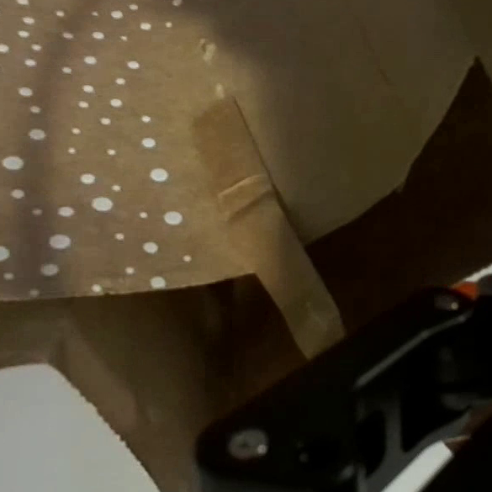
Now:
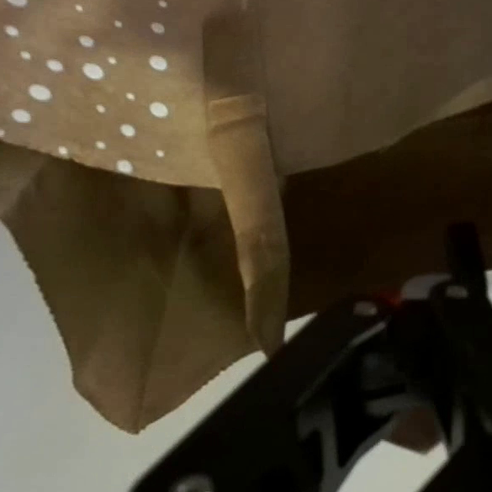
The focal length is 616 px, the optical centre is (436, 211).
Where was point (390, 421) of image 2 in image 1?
on the gripper
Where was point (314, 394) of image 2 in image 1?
on the gripper
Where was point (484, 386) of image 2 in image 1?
on the gripper
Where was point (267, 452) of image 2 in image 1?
on the gripper
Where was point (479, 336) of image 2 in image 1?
on the gripper
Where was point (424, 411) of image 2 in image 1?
on the gripper
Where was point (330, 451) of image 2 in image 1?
on the gripper
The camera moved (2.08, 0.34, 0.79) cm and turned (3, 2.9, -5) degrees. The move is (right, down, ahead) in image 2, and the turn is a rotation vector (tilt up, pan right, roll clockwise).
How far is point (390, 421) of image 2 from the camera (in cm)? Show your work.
Same point in image 1: it moves with the camera, so can't triangulate
Estimated depth ≈ 12.2 cm
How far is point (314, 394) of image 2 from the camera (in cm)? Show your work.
Same point in image 1: it moves with the camera, so can't triangulate
Estimated depth ≈ 9.6 cm
